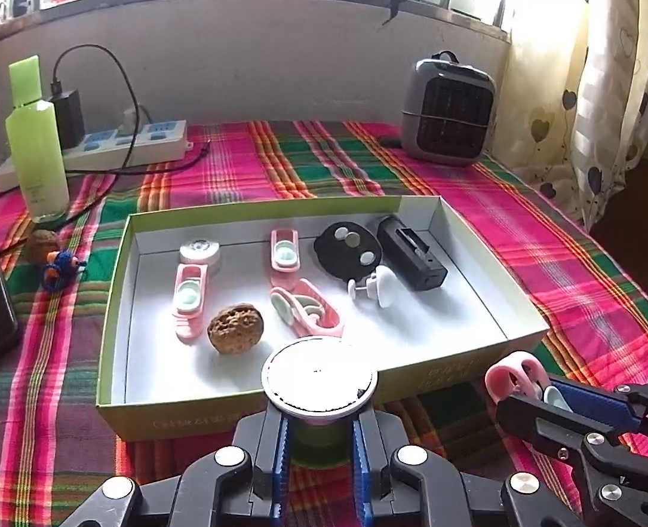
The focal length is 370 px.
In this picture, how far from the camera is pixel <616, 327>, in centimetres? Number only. 24.6
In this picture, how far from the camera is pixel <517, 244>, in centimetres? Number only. 32.1
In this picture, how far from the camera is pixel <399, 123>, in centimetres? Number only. 65.1
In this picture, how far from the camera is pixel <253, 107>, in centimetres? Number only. 55.7
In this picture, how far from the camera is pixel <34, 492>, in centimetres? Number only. 11.0
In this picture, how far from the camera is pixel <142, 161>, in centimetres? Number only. 36.5
